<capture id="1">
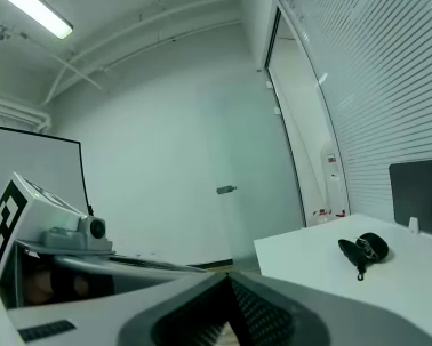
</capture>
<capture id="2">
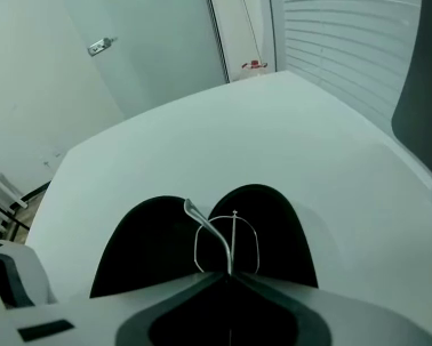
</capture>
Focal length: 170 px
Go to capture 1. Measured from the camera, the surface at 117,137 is 2.20 m away.
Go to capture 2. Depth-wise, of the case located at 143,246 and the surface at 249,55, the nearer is the case located at 143,246.
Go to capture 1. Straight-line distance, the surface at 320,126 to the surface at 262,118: 0.77 m.
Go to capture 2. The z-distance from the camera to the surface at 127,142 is 0.30 m.
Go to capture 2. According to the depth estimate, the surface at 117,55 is 1.00 m from the camera.
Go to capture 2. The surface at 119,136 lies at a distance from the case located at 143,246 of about 0.27 m.
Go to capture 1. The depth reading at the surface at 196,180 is 1.93 m.
